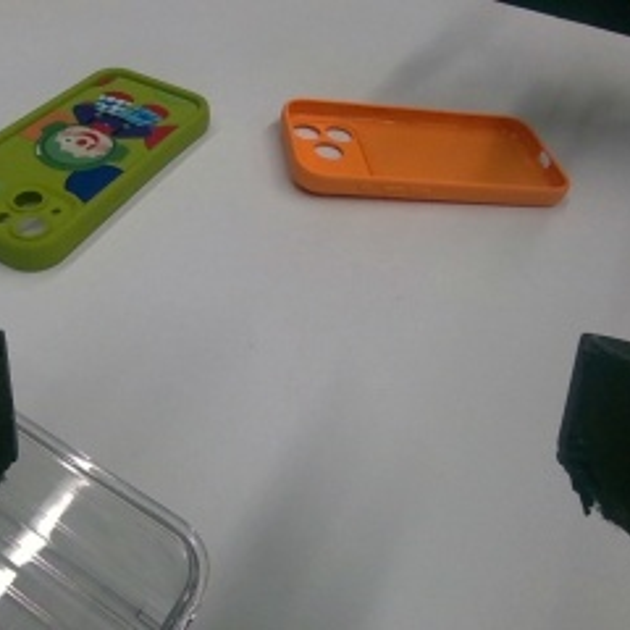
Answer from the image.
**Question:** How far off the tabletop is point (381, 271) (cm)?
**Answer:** 0.0 centimetres

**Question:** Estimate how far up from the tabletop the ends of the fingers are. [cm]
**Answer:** 9.0 centimetres

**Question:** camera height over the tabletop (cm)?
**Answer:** 18.0 centimetres

